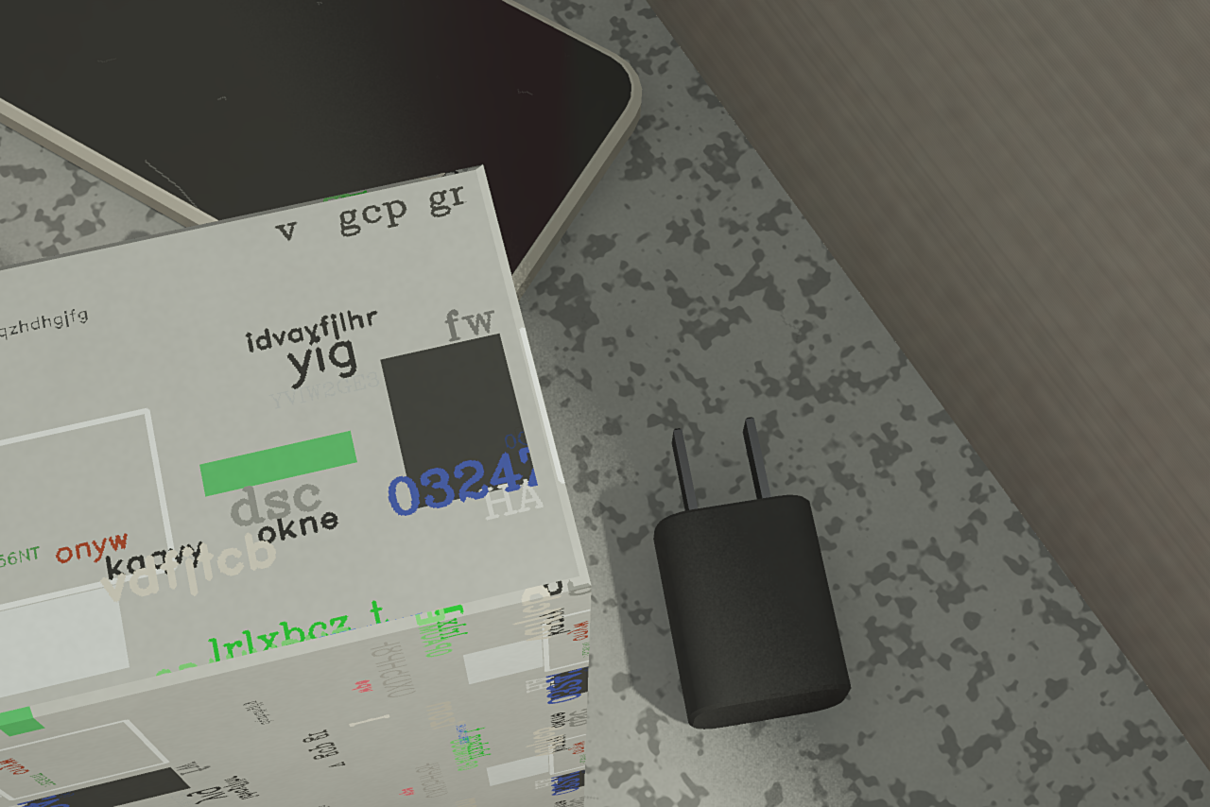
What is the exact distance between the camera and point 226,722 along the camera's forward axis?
0.559 feet

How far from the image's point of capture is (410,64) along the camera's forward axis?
36.3 cm

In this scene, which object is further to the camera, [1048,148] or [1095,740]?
[1095,740]

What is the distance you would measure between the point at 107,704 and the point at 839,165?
20.6cm

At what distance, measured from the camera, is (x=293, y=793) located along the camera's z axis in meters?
0.203

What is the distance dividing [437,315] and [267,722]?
0.132 feet

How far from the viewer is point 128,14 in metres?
0.366

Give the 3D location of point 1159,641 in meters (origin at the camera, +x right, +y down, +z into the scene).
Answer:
(0.091, 0.039, 0.316)

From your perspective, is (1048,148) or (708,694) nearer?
(1048,148)

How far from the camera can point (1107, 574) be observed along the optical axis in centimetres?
32.1

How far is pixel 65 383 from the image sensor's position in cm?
16.4

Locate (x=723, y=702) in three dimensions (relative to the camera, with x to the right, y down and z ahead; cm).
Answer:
(1.9, 4.8, 31.0)

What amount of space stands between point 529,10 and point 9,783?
22.9cm

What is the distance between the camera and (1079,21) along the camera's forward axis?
24.2 cm

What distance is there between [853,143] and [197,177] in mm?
120

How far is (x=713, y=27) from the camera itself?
0.354 m

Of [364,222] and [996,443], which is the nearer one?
[364,222]
